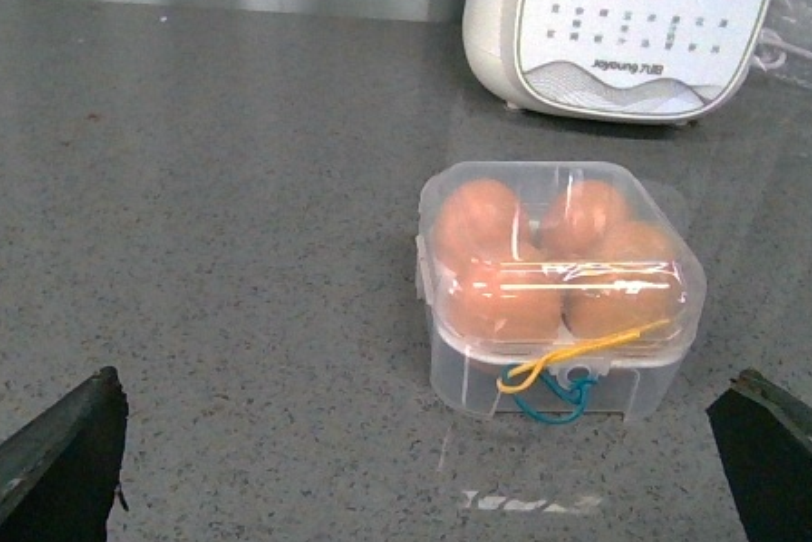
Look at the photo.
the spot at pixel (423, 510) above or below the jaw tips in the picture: below
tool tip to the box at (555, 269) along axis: 14.5 centimeters
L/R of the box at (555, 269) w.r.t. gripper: right
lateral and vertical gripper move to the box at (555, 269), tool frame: 6.4 centimeters to the right / 6.9 centimeters down
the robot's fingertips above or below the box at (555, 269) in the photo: below
